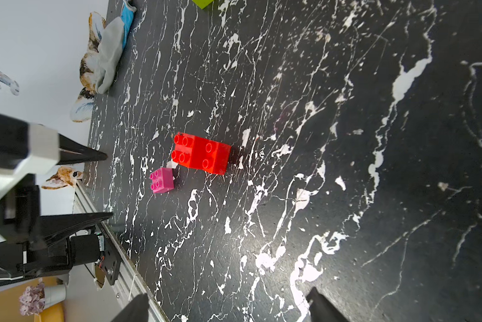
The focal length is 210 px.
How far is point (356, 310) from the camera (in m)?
0.165
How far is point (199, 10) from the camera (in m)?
0.311
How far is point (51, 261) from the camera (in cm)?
41.1
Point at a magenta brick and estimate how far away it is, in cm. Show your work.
Pixel: (161, 178)
Edges: (160, 168), (163, 192)
Size in the image = √((163 - 160)² + (192 - 168)²) = 24 px
Real size ≈ 3.5 cm
Depth = focal length × real size / size in the image = 210 × 3.5 / 24 = 30.6 cm
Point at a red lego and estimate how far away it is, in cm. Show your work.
Pixel: (199, 153)
Edges: (175, 147), (227, 160)
Size in the image = √((227 - 175)² + (160 - 147)²) = 54 px
Real size ≈ 6.0 cm
Depth = focal length × real size / size in the image = 210 × 6.0 / 54 = 23.3 cm
